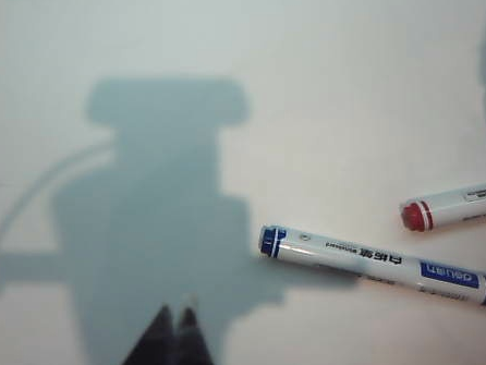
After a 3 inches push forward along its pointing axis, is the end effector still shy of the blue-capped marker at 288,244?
yes
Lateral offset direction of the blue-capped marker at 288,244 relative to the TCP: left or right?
right
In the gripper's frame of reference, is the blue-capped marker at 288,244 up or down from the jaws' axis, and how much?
down 3.8 inches
